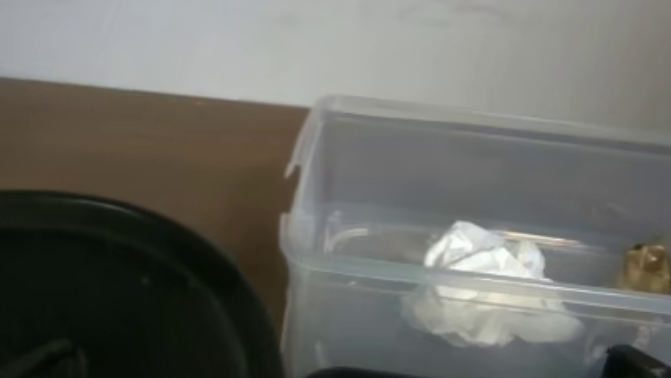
Measured from the camera, the point at <226, 136> sits behind the point at <426, 355> by 29.6 cm.
The real-world distance between the point at <426, 355> and the point at <347, 148> is approximately 17.6 cm.
The point at <226, 136> and the point at <73, 4> are 22.9 cm apart.
Subtracting the depth of the point at <80, 332> from that of the point at <73, 4> gives 26.6 cm.
From where the picture was taken, the point at <347, 148> is about 38.5 cm away.
The point at <110, 194> appears at a camera distance of 44.0 cm.
